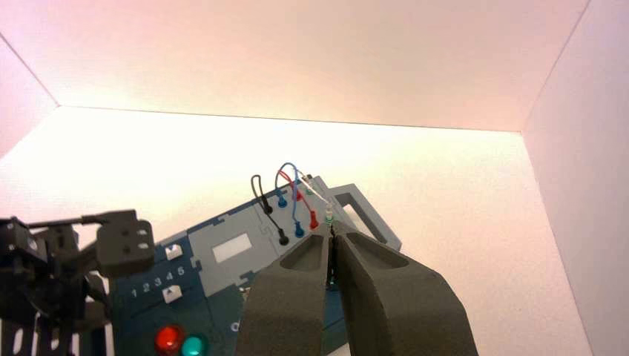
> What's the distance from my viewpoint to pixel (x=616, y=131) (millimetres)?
~384 millimetres
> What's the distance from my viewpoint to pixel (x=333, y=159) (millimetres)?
~627 millimetres
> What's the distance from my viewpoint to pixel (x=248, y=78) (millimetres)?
~661 millimetres
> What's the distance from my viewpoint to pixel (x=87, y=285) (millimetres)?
~331 millimetres
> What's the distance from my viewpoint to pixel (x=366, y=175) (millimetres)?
~593 millimetres
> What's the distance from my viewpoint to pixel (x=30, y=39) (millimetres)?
~691 millimetres
